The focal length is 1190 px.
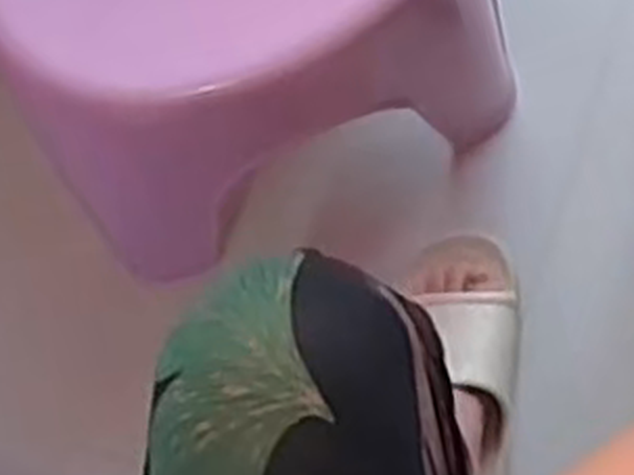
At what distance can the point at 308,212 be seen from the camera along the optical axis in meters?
0.95

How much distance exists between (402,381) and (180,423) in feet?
0.26

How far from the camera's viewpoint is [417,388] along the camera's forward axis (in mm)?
441

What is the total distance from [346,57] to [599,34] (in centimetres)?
29.7

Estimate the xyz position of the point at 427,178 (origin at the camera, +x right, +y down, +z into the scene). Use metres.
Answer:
(0.092, -0.049, 0.990)

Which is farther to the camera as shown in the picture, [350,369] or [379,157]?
[379,157]

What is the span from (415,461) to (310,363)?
0.178 ft

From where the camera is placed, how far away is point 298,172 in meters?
0.94

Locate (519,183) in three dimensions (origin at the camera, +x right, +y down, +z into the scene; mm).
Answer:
(155, -41, 899)

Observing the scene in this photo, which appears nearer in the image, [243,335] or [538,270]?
[243,335]

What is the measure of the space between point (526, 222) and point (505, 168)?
0.163 ft

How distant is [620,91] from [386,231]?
221mm

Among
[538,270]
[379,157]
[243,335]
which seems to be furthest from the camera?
[379,157]

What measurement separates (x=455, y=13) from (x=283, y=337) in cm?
41.5

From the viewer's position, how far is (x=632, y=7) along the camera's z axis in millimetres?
932

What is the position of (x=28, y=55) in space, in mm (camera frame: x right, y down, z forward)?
(-157, -100, 668)

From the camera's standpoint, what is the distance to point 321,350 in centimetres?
42.0

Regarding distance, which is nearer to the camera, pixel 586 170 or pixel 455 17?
pixel 455 17

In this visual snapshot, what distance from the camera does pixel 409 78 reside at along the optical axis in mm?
786

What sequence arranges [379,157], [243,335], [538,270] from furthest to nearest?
1. [379,157]
2. [538,270]
3. [243,335]

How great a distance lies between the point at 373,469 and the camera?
41.5 cm

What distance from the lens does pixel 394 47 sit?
0.74 metres

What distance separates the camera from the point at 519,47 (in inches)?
37.10
